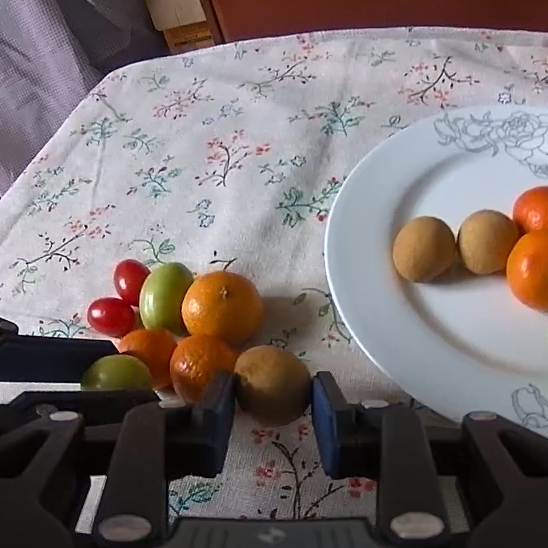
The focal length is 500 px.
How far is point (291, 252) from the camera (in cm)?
25.4
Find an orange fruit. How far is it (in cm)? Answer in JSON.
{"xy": [545, 267], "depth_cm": 17.3}
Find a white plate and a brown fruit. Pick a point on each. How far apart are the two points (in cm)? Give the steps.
White plate: at (460, 342), depth ≈ 18.9 cm
Brown fruit: at (427, 249), depth ≈ 19.9 cm
Difference across the image ≈ 4.0 cm
Depth difference = 19.9 − 18.9 = 1.0 cm
Total distance = √(difference across the image² + depth difference²) = √(4.0² + 1.0²) = 4.1 cm
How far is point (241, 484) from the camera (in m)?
0.179
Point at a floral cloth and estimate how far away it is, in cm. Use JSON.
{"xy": [219, 155], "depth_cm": 32.8}
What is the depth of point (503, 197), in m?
0.236
